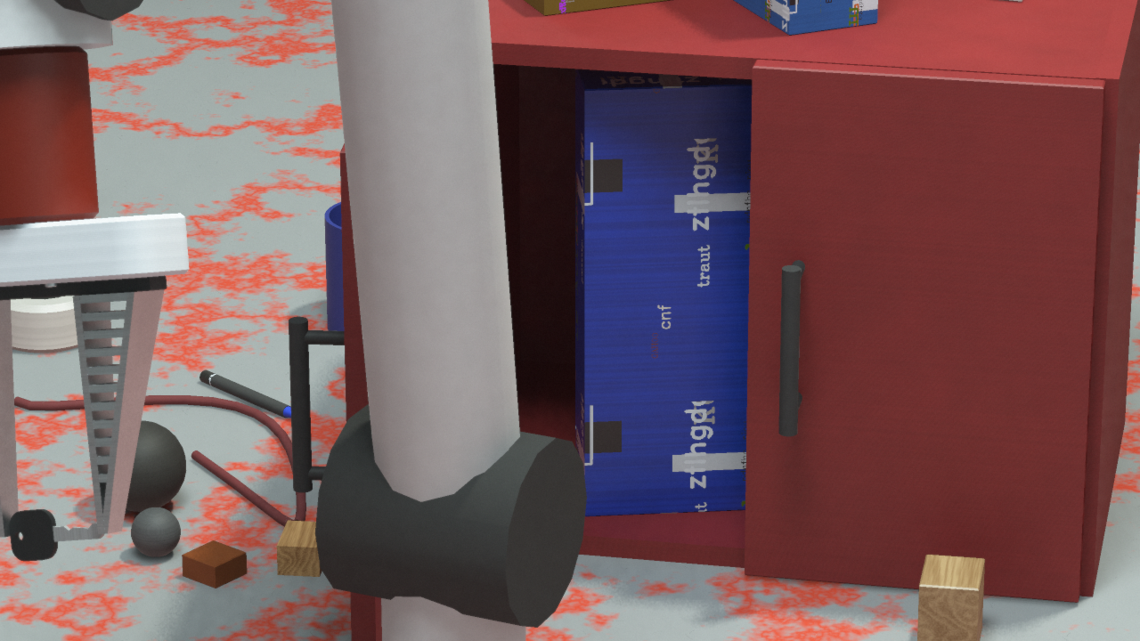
Of the point at 554,377 and the point at 358,421, the more distant from the viewpoint is the point at 554,377.
The pen near 246,393 has a depth from the camera of 2.7 m.
The Euclidean distance from the pen near 246,393 to the block near 298,550 measures 0.3 m.
In this image, the depth of the key near 43,534 is roughly 1.8 m.
The distance separating the point at 250,408 and the key near 43,534 is roughly 0.9 m.
The distance from the camera to the block near 298,550 comes out to 2.5 m.
